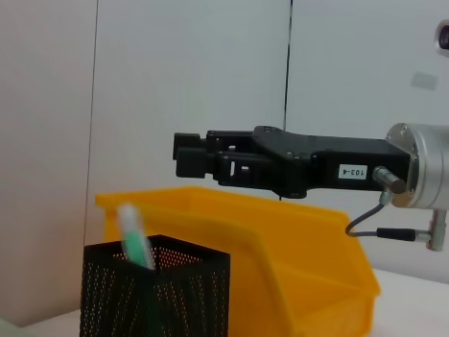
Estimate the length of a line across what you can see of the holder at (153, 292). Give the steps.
Real size ≈ 9.5 cm
Edge pixels: (82, 286), (228, 286)
Size in the image = 228 − 82 = 146 px
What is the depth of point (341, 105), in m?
0.853
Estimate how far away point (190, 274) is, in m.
0.358
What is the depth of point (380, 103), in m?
0.822
